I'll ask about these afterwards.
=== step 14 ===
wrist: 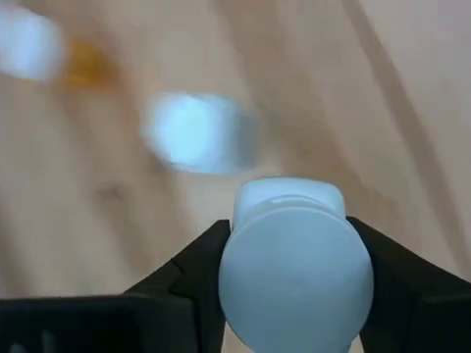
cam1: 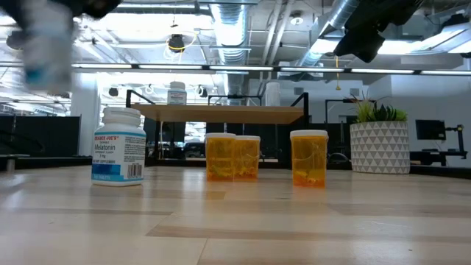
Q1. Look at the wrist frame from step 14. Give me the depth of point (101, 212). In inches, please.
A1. 11 in.

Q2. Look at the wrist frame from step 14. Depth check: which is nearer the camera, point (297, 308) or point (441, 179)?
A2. Point (297, 308).

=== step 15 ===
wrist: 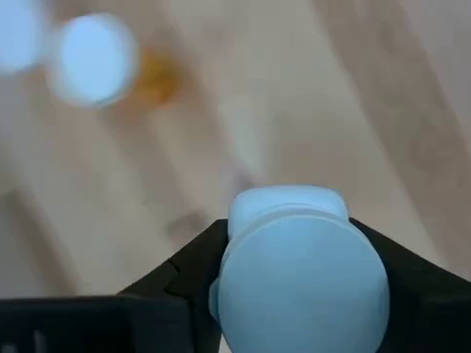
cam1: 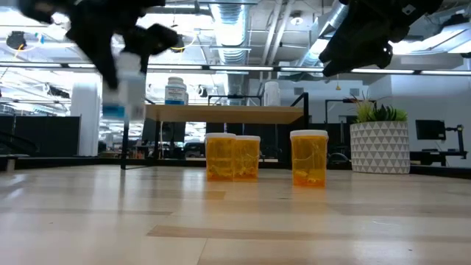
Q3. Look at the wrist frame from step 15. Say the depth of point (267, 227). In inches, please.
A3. 3 in.

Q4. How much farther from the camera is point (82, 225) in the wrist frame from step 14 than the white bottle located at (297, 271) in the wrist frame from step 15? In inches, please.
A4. 9 in.

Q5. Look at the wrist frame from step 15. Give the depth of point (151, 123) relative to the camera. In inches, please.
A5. 9 in.

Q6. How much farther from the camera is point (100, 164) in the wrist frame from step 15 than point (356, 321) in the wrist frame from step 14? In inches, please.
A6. 7 in.

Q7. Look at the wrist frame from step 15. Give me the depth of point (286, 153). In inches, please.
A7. 9 in.

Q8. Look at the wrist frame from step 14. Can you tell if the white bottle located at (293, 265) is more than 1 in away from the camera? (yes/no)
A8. Yes.

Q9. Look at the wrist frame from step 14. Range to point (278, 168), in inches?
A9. 10 in.

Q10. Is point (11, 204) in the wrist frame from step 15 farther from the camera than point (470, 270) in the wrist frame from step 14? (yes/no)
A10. Yes.

